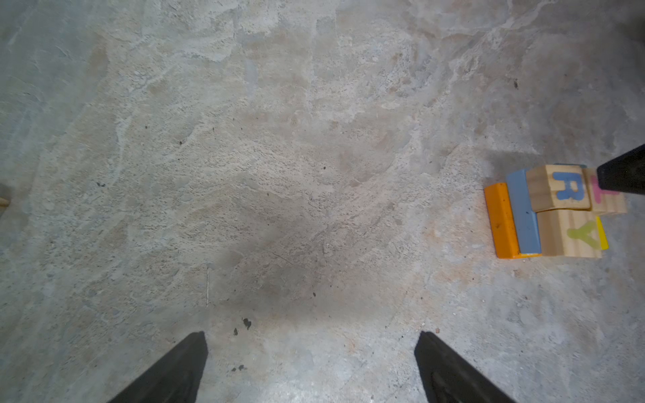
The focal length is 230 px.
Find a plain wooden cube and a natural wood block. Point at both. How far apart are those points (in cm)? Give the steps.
Plain wooden cube: pixel (556, 182), depth ≈ 15.7 cm
Natural wood block: pixel (569, 234), depth ≈ 15.1 cm
Offset in the image plane ≈ 3.3 cm
Depth offset = 15.7 − 15.1 = 0.6 cm
Total distance = √(offset in the image plane² + depth offset²) = √(3.3² + 0.6²) = 3.4 cm
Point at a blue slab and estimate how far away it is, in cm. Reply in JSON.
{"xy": [525, 219], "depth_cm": 17.2}
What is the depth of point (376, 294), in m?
0.171
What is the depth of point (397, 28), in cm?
21.8
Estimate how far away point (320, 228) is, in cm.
17.4
